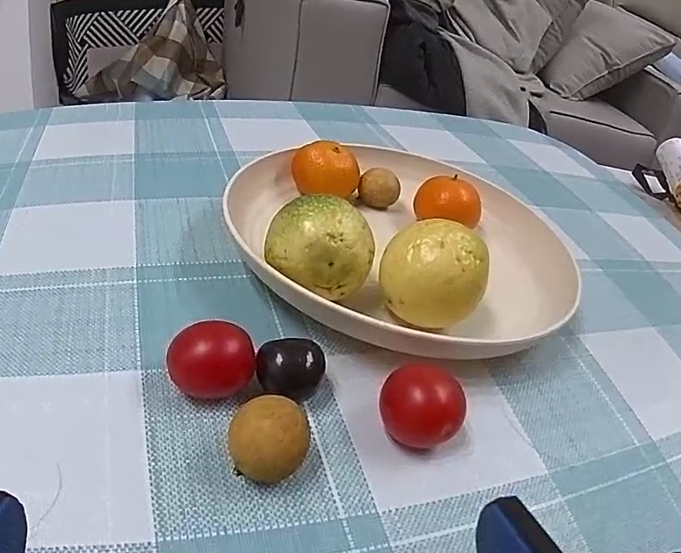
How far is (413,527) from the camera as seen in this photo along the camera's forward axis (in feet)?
0.543

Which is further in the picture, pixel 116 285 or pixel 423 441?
pixel 116 285

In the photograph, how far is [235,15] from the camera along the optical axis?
133.0 cm

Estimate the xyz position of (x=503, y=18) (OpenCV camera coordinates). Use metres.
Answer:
(0.442, -0.669, 1.248)

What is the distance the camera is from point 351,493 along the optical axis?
0.173 metres

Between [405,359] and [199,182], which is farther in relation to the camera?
[199,182]

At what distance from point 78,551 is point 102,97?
1.555 metres

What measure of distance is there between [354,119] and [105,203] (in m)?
0.269

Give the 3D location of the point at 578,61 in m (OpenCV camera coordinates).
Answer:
(0.697, -0.623, 1.359)

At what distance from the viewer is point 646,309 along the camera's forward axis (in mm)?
322

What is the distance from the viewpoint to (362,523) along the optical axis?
6.44 inches

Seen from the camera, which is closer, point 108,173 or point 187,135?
point 108,173

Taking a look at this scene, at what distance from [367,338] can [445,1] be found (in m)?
1.223

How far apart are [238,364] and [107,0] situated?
1530 millimetres

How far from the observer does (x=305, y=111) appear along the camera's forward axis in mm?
491

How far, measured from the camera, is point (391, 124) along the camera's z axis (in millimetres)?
506

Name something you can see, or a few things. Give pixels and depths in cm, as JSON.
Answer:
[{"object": "cream oval plate", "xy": [545, 280], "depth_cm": 29.6}, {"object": "dark plum", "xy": [290, 368], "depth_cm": 19.0}, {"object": "brown longan", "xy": [269, 439], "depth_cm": 15.7}, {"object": "grey sofa", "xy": [604, 125], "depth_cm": 128.8}]

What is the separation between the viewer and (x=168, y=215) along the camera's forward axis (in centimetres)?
29.8
